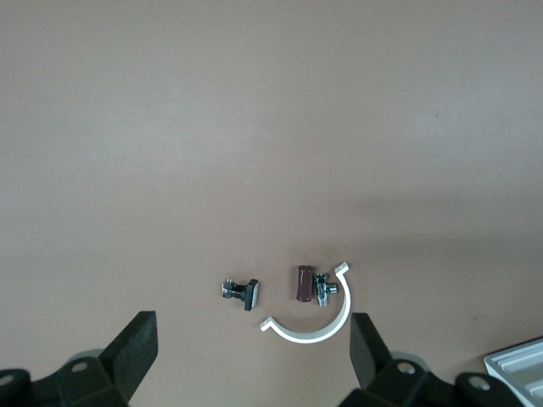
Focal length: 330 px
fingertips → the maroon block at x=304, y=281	43 centimetres
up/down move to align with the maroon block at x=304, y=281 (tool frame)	11 centimetres down
